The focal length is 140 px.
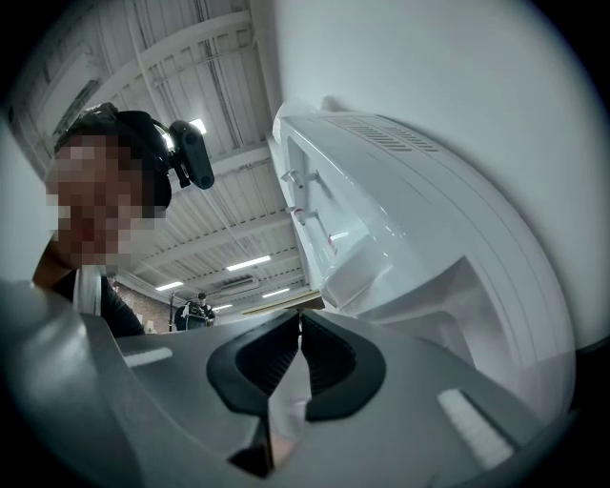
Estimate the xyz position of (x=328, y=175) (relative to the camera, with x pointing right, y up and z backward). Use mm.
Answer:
(25, 74, -158)

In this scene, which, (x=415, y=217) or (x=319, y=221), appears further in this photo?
(x=319, y=221)

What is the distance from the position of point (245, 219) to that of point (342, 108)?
9.245 ft

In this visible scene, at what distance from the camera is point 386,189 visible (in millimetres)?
110

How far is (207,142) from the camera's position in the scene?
1.57 metres

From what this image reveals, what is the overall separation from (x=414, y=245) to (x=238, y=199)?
284.4cm

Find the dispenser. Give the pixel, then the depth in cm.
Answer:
(410, 218), 9.1 cm

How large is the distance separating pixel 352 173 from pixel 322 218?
204mm

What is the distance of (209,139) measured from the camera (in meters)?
1.56

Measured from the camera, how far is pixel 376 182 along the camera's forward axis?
0.381 ft

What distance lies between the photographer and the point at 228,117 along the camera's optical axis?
1.46 meters

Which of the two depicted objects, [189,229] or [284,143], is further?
[189,229]

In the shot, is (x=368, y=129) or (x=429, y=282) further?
(x=368, y=129)

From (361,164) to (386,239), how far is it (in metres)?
0.09

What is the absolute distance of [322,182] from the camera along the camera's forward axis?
10.39 inches

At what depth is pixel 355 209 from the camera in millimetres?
125

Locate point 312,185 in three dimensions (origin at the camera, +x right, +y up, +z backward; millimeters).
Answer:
(12, 126, -324)

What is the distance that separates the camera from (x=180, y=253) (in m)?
2.51
